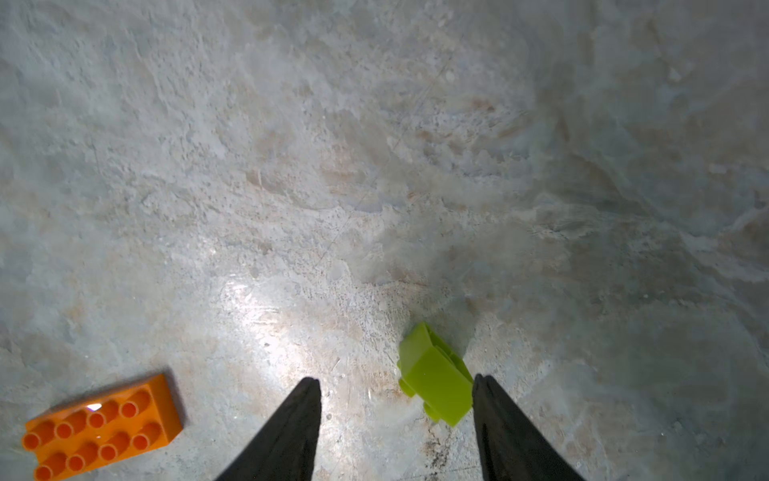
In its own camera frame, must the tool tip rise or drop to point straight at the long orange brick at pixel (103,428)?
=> down
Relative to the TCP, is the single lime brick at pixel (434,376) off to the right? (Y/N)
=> Y
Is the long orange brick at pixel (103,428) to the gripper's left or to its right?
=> left
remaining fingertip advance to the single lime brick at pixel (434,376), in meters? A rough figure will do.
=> 0.02 m
